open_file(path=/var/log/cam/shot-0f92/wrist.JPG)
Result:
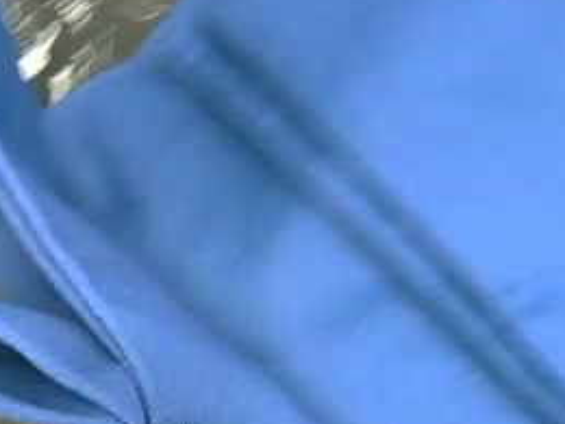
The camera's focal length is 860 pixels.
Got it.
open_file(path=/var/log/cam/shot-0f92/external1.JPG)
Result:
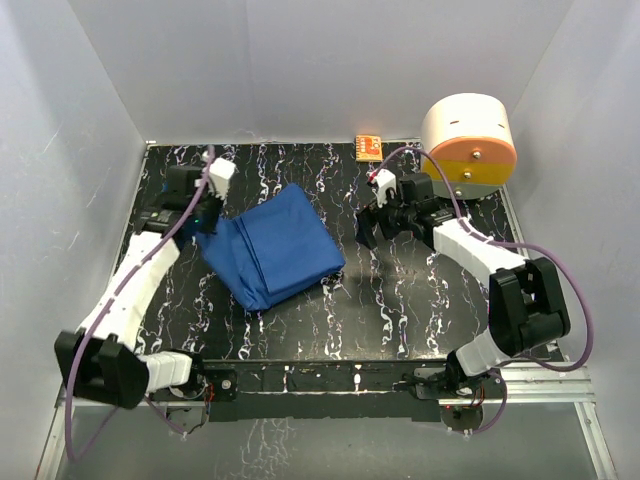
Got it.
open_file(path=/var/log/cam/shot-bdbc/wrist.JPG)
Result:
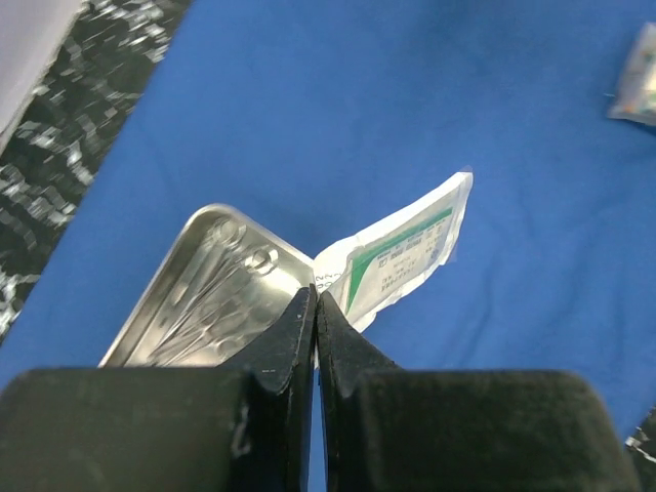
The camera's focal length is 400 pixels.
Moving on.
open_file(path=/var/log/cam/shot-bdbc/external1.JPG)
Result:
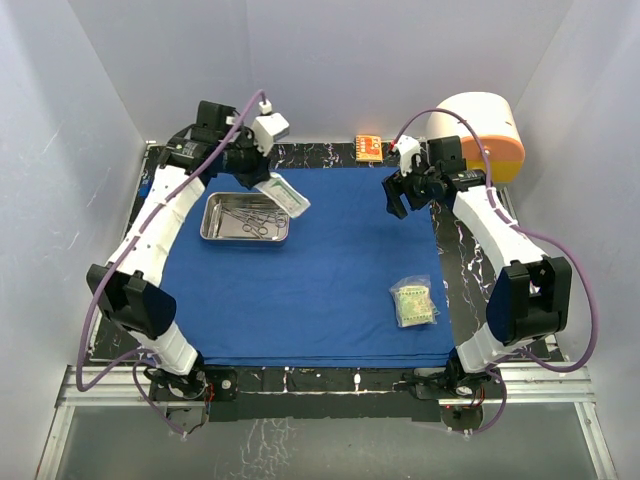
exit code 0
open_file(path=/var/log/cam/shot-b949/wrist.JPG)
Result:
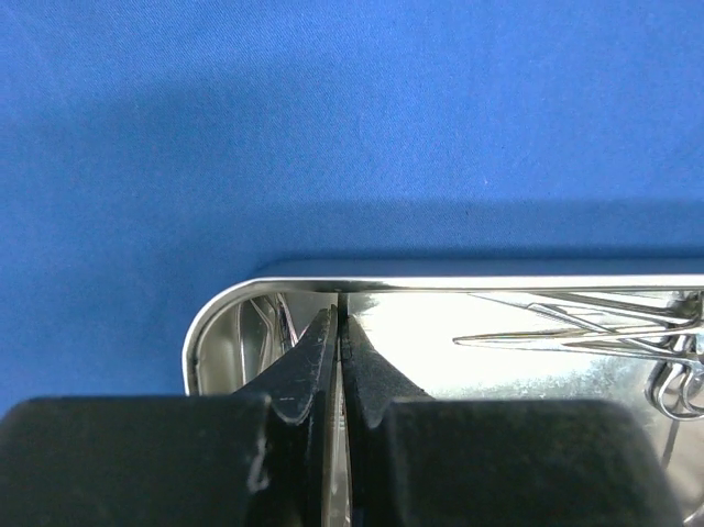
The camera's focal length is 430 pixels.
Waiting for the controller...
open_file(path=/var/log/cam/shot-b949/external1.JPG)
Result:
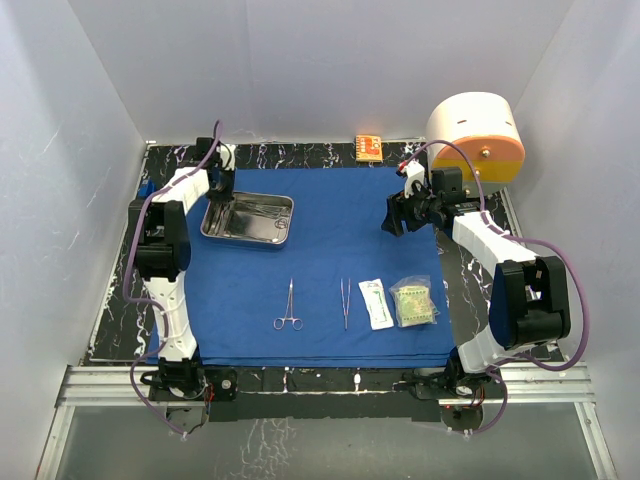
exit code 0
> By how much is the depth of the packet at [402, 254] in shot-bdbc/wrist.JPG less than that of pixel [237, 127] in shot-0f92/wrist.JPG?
11.0 cm
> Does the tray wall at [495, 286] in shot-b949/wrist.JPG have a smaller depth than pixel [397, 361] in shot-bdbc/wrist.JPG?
yep
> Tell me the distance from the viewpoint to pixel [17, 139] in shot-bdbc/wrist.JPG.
43.3 cm
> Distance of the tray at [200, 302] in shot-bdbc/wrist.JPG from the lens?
41.3 cm
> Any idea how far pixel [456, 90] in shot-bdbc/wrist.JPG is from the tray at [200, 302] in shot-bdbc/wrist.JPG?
33.4 cm
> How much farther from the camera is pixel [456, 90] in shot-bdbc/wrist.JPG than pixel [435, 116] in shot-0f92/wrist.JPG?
12.2 cm
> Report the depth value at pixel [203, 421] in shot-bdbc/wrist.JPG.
3.2 cm
